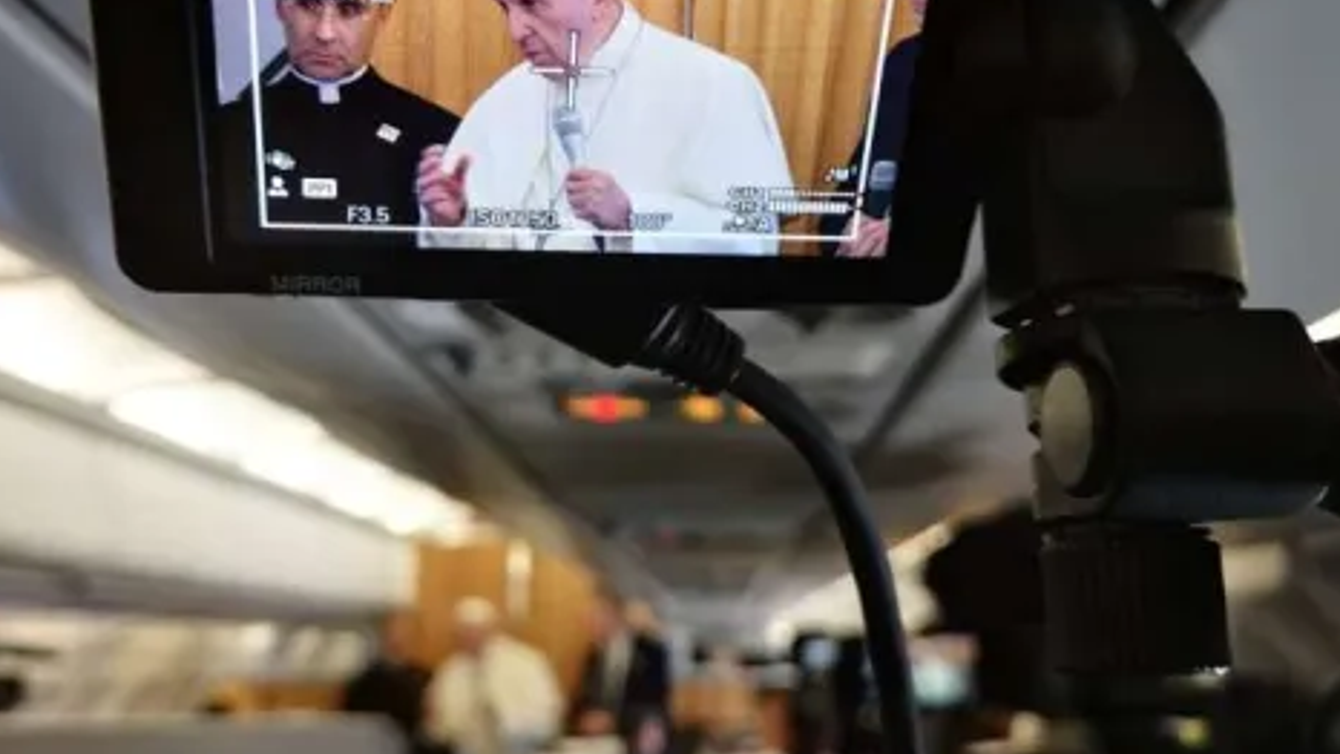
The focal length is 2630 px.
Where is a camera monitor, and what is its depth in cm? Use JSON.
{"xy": [533, 41], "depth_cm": 28.4}
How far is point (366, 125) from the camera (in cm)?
28.5
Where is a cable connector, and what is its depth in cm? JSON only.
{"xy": [645, 341], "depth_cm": 28.1}
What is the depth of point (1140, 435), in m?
0.239
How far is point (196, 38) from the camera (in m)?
0.274
